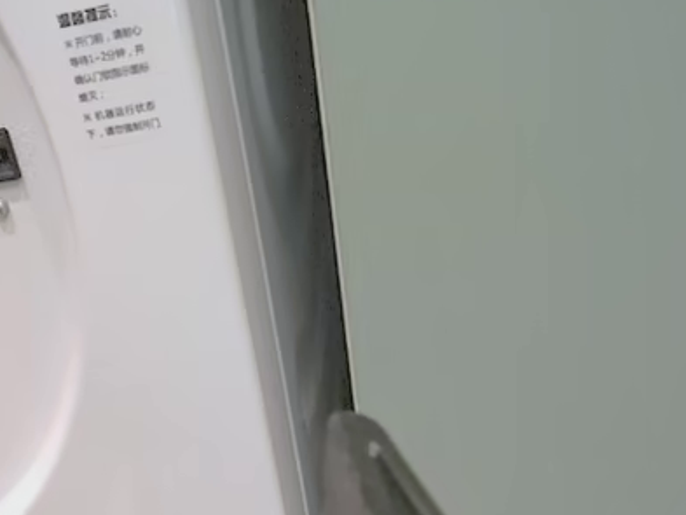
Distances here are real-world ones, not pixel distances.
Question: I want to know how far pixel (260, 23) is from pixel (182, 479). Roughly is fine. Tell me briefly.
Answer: approx 214 millimeters

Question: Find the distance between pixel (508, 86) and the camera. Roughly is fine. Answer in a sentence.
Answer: Pixel (508, 86) sits about 320 millimeters away.

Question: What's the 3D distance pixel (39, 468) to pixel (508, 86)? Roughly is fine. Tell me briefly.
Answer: Around 278 millimeters.

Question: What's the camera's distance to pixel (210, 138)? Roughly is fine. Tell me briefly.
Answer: Maybe 321 millimeters.

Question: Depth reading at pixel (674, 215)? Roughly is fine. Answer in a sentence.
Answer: The camera is 347 millimeters from pixel (674, 215).

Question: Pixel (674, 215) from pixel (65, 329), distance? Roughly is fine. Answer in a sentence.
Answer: My estimate is 250 millimeters.

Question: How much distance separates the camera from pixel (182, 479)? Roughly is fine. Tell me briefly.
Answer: About 400 millimeters from the camera.

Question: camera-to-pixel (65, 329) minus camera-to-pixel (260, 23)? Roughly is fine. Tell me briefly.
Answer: Around 56 millimeters, I think.

